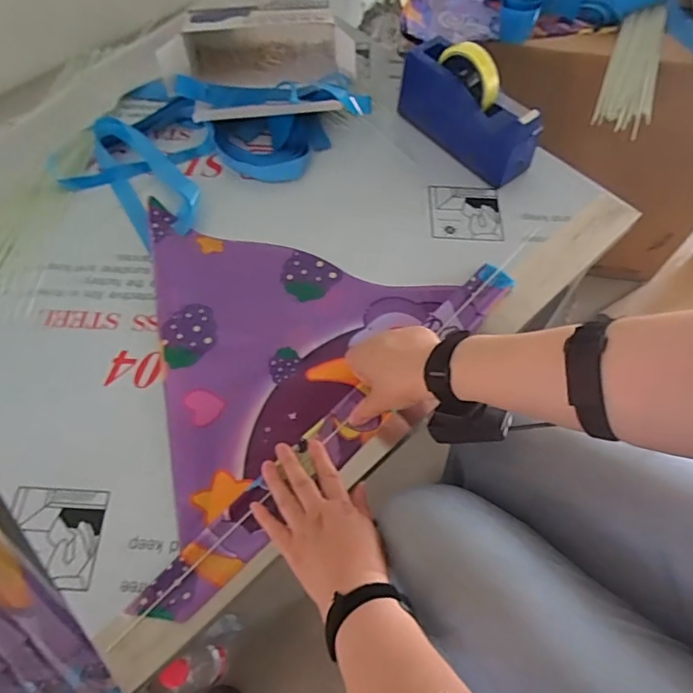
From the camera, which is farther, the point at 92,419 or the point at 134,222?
the point at 134,222

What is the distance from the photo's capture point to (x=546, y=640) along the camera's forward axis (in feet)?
1.293

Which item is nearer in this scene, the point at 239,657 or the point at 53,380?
the point at 53,380

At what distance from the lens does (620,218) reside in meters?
0.680

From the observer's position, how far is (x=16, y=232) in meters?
0.661

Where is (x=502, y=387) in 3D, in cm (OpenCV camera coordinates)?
(12.3, 3.2, 41.8)

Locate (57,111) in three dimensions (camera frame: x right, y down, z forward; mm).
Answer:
(-408, -332, 749)

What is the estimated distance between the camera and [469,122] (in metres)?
0.687

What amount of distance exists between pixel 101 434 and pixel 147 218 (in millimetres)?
278

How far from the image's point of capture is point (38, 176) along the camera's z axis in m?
0.703

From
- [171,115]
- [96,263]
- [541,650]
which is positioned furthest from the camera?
[171,115]

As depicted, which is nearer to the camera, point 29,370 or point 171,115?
point 29,370

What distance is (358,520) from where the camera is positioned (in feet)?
1.602

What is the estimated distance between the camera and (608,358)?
34.9cm

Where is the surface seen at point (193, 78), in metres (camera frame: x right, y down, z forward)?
(-0.213, -0.373, 0.735)

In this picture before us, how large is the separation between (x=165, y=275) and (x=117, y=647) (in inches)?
15.35

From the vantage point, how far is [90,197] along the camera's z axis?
0.694 metres

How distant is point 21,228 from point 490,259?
597mm

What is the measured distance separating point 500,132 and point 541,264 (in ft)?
0.566

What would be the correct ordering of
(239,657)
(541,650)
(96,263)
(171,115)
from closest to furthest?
(541,650), (96,263), (171,115), (239,657)

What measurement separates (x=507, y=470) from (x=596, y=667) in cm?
17.1

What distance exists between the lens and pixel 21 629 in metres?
0.765

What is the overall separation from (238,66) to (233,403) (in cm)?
53.8
